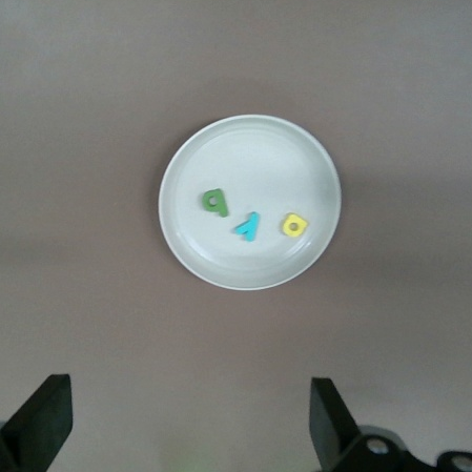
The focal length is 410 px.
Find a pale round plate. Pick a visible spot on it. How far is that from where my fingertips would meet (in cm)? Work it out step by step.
Where the fingertips would meet: pixel (194, 386), depth: about 16.4 cm
Pale round plate: pixel (271, 168), depth: about 45.4 cm
Ahead = object depth - fingertip depth = 45.4 - 16.4 = 29.0 cm
Right of the fingertips: about 6.7 cm
Down from the fingertips: about -13.7 cm
Straight-line distance = sqrt(ahead^2 + right^2 + down^2) = sqrt(29.0^2 + 6.7^2 + (-13.7)^2) = 32.8 cm
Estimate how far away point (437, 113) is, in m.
0.44
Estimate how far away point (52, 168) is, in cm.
45.3
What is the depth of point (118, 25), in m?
0.41
